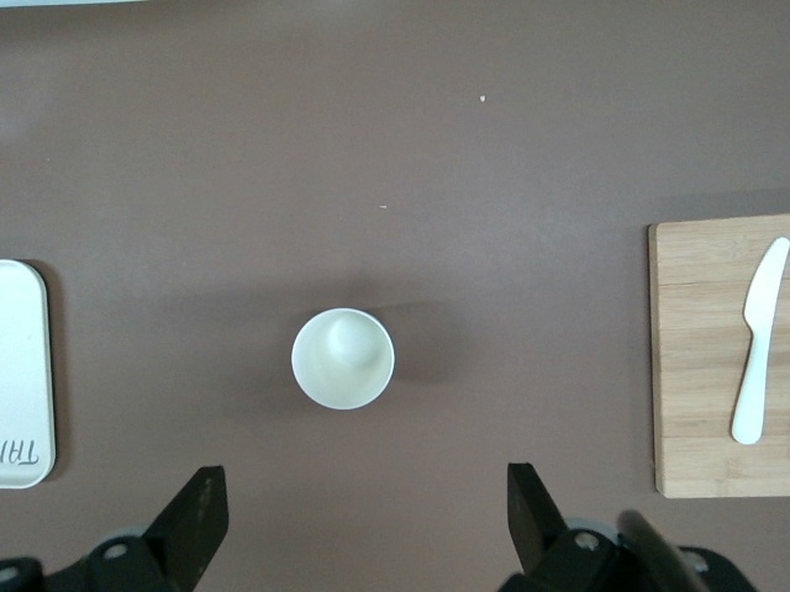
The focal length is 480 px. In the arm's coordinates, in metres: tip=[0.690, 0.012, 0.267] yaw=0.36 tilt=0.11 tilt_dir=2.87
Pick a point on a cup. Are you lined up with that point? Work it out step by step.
Cup: pixel (343, 352)
Spot straight below the gripper: (409, 348)
Offset right in the picture ≈ -0.060 m
Offset up in the picture ≈ -0.002 m
Picture right, in the arm's axes = (cos(yaw), sin(yaw)) = (cos(0.36), sin(0.36)) = (0.936, 0.352)
Picture up, in the arm's axes = (-sin(yaw), cos(yaw)) = (-0.352, 0.936)
Move = offset right × picture right + offset up × picture up = -0.060 × (0.936, 0.352) + (-0.002) × (-0.352, 0.936) = (-0.055, -0.023) m
Target = tip + move = (0.690, 0.012) + (-0.055, -0.023) = (0.635, -0.011) m
Distance to move = √((-0.055)² + (-0.023)²) = 0.060 m
Lined up (within 0.02 m)? 0.060 ≥ 0.02, so no
